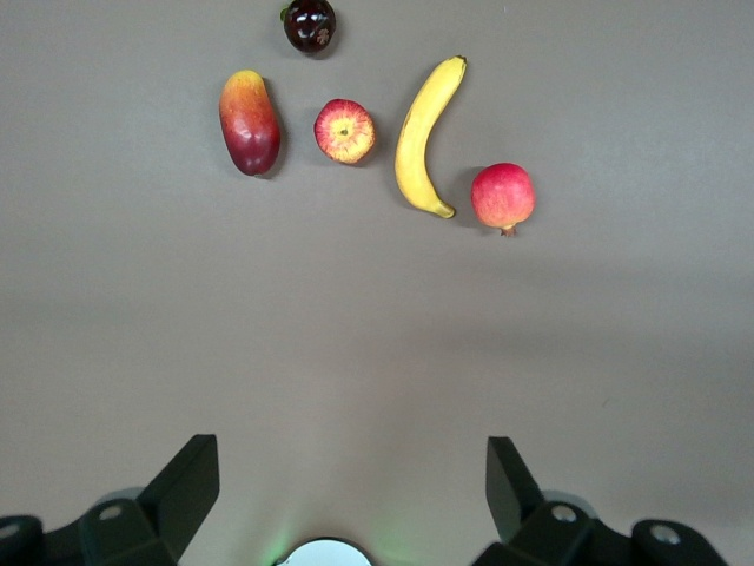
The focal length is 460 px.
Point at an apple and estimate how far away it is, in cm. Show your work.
Position in the image: (344, 126)
Opposite edges: (322, 108), (366, 152)
Size in pixels = sqrt((366 - 322)^2 + (152 - 108)^2) = 62 px
Physical size ≈ 7.0 cm
Distance from the camera = focal length * physical size / size in pixels = 460 * 7.0 / 62 = 51.9 cm
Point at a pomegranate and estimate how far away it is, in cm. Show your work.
Position in the image: (503, 199)
Opposite edges: (474, 179), (531, 211)
Size in pixels = sqrt((531 - 474)^2 + (211 - 179)^2) = 65 px
Physical size ≈ 7.8 cm
Distance from the camera = focal length * physical size / size in pixels = 460 * 7.8 / 65 = 55.2 cm
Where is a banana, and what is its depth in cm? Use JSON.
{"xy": [436, 93], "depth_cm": 54.0}
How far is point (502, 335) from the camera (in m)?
0.637
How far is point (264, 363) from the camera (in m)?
0.655
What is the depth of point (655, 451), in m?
0.669
